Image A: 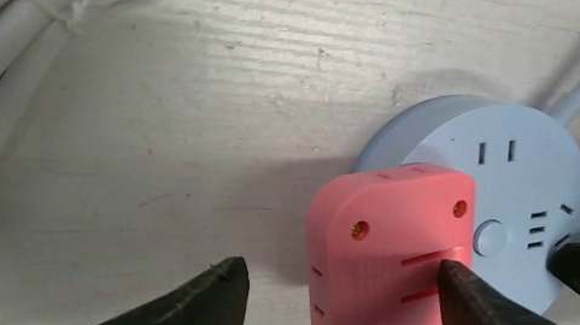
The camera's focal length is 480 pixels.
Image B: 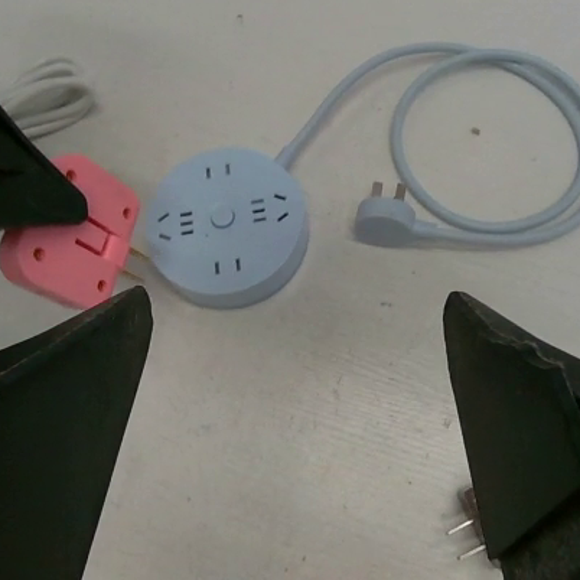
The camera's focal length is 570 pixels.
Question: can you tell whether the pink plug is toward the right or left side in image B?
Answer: left

